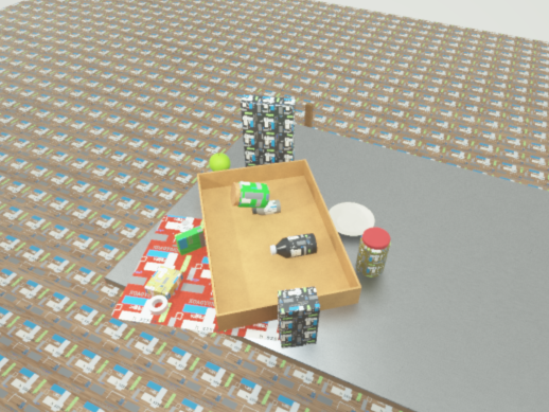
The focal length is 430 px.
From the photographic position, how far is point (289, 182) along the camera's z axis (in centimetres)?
160.7

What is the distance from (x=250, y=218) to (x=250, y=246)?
0.413ft

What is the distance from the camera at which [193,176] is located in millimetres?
2840

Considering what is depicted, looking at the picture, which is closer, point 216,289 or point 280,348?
point 280,348

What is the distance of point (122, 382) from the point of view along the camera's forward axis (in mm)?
1831

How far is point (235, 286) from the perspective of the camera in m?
1.262

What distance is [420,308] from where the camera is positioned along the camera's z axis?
3.924 feet

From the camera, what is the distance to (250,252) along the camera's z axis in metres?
1.358

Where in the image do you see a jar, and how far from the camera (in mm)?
(372, 252), 1199 mm

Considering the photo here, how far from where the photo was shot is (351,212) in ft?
4.864

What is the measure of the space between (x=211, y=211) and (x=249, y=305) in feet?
1.367

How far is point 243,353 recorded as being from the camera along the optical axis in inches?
75.41

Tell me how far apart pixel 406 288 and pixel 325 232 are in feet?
1.051

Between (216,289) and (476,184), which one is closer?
(216,289)

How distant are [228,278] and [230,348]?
780 mm

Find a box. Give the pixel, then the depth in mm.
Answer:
(267, 129), 1523 mm

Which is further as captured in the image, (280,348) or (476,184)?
(476,184)

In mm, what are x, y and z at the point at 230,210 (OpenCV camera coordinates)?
(-153, 16, 1501)

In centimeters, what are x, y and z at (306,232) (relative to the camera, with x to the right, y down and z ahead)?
(10.8, 8.9, 141.8)
